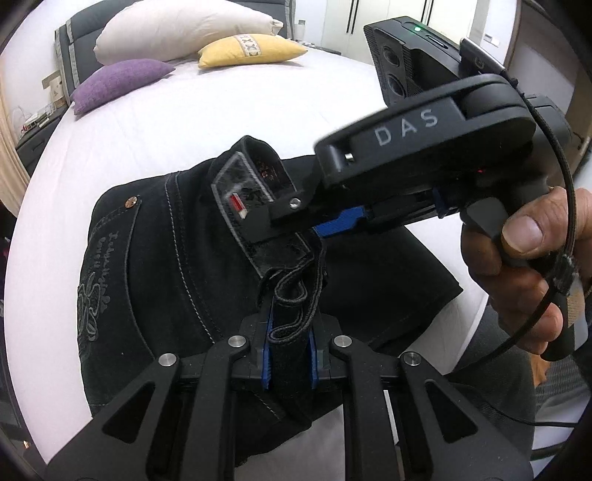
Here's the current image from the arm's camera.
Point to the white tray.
I can't tell, because I don't see any white tray.
